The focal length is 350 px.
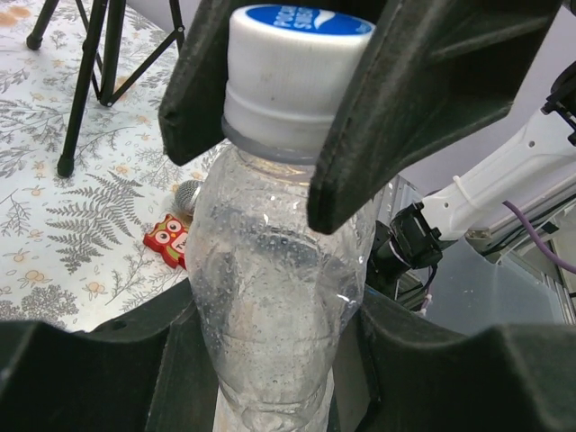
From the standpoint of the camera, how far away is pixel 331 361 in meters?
0.094

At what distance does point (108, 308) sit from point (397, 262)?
42.0 cm

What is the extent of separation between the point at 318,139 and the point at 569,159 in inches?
17.29

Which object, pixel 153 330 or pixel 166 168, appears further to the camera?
pixel 166 168

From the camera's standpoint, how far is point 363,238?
8.7 centimetres

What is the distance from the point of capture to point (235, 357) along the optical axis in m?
0.088

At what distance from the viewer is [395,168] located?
7.3 centimetres

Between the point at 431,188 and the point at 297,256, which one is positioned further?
the point at 431,188

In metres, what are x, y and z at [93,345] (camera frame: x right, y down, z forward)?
(-0.023, 0.016, 0.043)

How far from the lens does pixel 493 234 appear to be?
804 millimetres

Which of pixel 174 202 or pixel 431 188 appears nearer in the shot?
pixel 174 202

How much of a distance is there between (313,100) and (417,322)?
0.053 metres

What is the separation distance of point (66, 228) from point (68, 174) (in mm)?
77

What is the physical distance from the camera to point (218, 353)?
92mm

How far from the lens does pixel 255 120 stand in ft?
0.223

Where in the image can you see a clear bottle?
(280, 271)

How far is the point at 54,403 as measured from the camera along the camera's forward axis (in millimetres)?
41

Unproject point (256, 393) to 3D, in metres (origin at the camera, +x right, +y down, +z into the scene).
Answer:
(-0.007, 0.046, 0.094)
